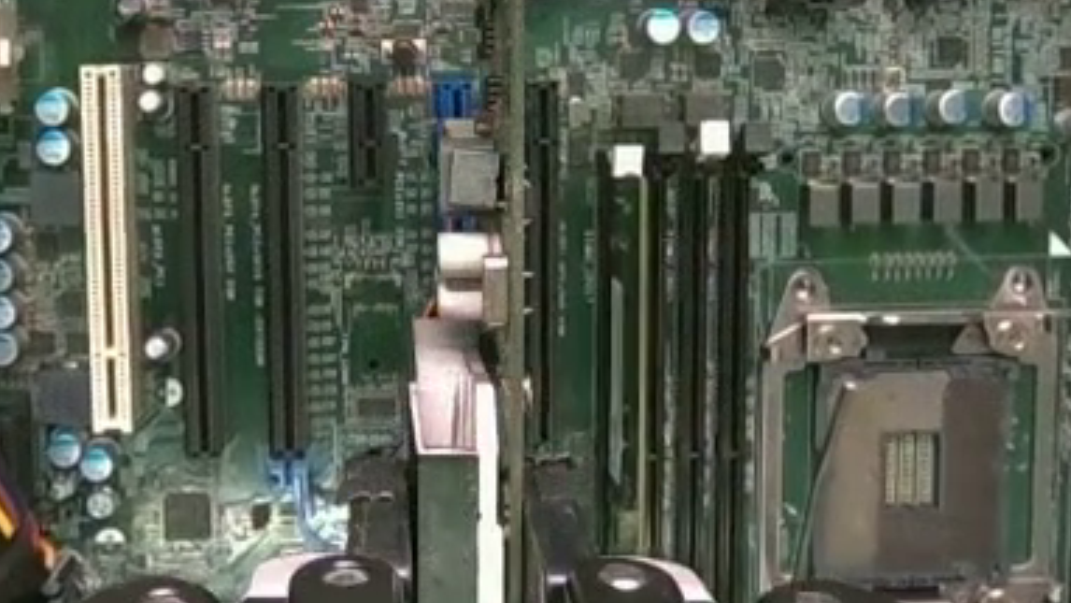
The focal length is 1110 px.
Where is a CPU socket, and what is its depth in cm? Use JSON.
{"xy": [898, 438], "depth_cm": 27.7}
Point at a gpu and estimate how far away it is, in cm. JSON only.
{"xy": [458, 455], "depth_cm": 13.9}
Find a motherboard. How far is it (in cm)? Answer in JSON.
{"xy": [337, 32], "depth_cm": 26.6}
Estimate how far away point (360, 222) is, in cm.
26.9
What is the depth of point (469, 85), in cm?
26.2
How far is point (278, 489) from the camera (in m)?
0.27
